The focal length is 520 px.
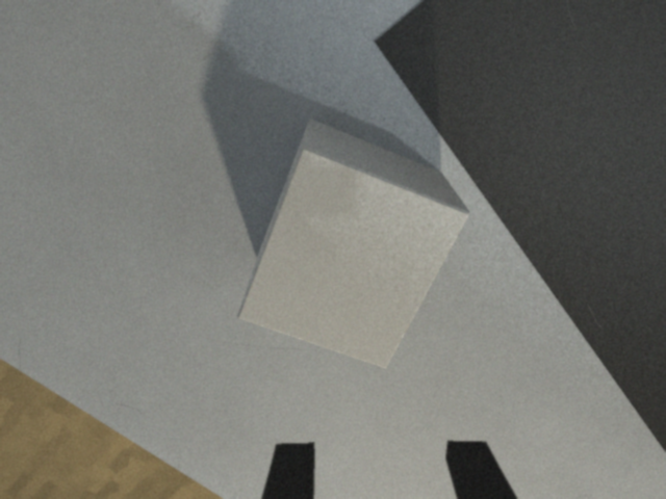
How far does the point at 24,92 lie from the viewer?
0.191 metres

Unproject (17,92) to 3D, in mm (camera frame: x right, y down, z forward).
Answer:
(-117, -58, 191)

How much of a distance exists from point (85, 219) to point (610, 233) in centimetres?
21.4

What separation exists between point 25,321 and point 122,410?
0.199ft

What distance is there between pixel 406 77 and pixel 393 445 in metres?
0.175

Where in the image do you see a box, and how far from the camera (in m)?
(352,245), 0.163 m

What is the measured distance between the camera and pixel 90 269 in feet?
0.722

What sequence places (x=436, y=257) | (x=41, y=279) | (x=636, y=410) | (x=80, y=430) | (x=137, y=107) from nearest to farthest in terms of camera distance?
(x=436, y=257) → (x=137, y=107) → (x=41, y=279) → (x=636, y=410) → (x=80, y=430)

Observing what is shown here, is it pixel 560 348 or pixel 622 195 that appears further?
pixel 560 348

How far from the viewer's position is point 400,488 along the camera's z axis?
0.885 feet

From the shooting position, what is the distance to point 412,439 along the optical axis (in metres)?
0.257

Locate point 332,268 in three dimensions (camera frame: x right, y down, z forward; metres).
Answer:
(0.000, 0.006, 0.166)

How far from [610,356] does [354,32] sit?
180 millimetres

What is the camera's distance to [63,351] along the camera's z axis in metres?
0.237

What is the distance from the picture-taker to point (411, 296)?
0.557ft

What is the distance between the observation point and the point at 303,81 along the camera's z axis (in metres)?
0.189

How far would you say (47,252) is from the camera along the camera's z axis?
0.712 ft

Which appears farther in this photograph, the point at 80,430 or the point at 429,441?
the point at 80,430
